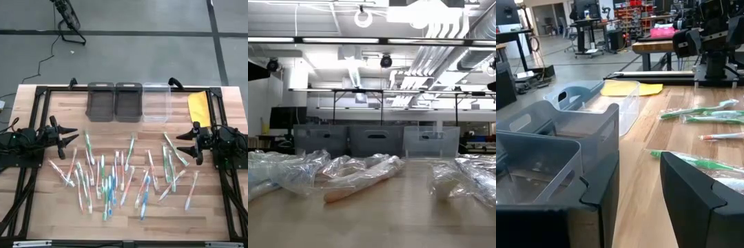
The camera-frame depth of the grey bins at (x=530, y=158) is 0.382 m.
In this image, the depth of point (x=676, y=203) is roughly 0.083 m.
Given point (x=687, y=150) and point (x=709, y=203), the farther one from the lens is point (x=687, y=150).
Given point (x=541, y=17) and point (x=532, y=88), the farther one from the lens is point (x=541, y=17).
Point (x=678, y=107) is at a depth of 0.590 m.
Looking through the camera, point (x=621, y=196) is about 0.324 m away.
